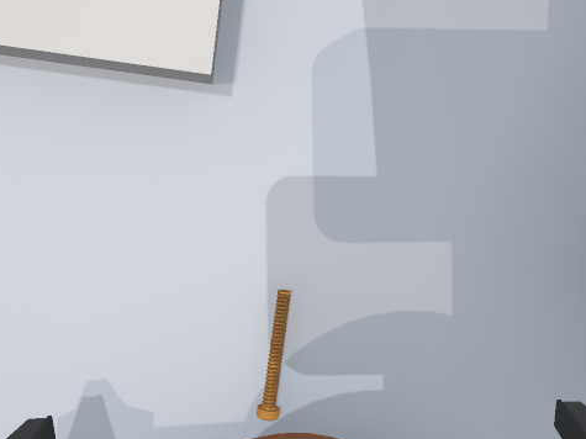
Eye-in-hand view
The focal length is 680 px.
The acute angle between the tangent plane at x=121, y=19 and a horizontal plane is 0°.
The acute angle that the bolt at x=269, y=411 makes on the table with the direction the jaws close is 80°.
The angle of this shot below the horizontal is 82°.
